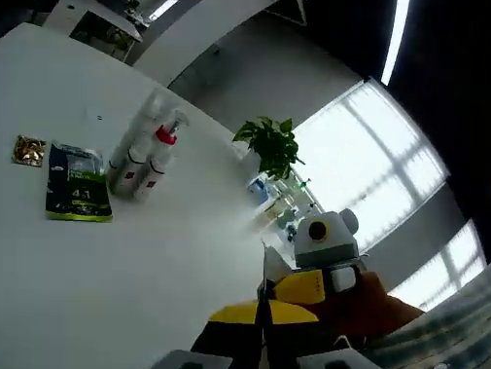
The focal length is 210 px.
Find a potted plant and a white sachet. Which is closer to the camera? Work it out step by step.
Potted plant: at (271, 145), depth ≈ 103.2 cm
White sachet: at (268, 270), depth ≈ 13.1 cm
Depths: 13.1 < 103.2
Answer: white sachet
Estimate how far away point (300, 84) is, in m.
2.396
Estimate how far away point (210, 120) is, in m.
1.298
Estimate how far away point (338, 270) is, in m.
0.167
